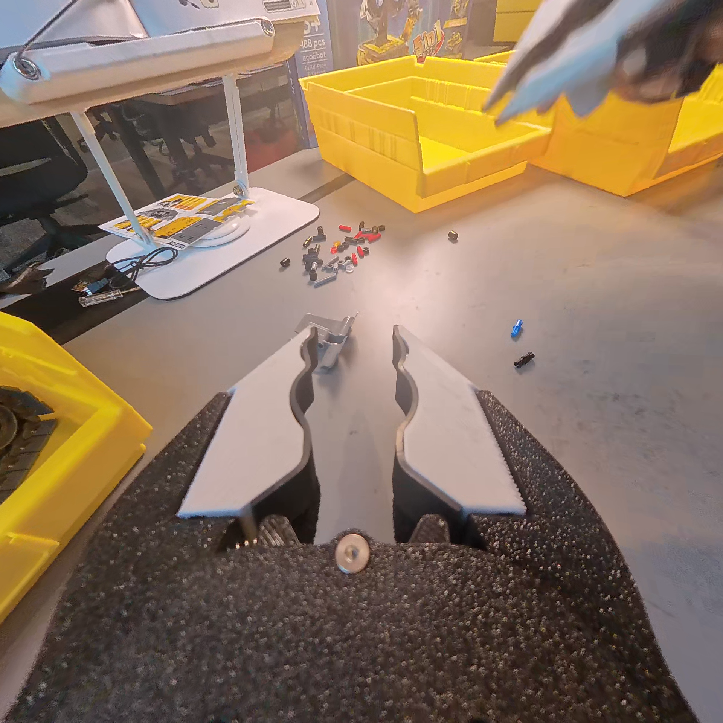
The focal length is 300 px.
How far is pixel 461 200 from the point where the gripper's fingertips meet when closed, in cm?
32.8

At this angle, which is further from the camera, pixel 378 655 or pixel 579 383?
pixel 579 383

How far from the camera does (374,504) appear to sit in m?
0.17

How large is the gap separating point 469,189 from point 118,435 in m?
0.44

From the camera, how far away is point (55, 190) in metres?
1.34

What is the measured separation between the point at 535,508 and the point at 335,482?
0.433 ft

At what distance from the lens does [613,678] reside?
1.56 inches

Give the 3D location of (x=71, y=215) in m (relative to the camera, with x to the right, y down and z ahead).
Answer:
(-2.089, -1.048, 2.184)

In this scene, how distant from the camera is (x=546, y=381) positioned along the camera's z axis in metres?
0.21

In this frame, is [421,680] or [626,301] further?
[626,301]

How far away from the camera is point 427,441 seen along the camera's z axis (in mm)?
78

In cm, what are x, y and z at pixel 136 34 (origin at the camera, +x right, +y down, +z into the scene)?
(-16.2, -23.6, 21.9)

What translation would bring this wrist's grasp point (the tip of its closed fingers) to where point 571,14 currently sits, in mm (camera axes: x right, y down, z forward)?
(128, -198, 33)

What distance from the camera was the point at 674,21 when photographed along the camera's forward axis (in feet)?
0.53

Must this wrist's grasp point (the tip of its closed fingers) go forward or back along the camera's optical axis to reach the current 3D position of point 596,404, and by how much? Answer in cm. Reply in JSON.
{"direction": "forward", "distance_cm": 4.3}

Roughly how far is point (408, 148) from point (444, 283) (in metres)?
0.16

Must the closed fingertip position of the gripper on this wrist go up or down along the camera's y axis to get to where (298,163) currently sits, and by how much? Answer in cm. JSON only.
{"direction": "up", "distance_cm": 32.0}

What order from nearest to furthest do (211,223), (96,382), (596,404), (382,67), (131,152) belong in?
(96,382)
(596,404)
(211,223)
(382,67)
(131,152)

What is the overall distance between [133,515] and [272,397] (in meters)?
0.04

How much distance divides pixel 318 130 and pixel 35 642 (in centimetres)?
60.3

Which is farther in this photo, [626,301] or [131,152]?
[131,152]

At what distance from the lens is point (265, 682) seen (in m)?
0.04

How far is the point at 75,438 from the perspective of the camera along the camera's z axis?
150mm

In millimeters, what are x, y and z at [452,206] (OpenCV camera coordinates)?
(113, -193, 378)

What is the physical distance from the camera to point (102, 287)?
1.044 feet

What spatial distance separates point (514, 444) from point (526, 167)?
1.660 ft

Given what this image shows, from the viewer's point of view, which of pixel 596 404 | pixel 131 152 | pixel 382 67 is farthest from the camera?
pixel 131 152
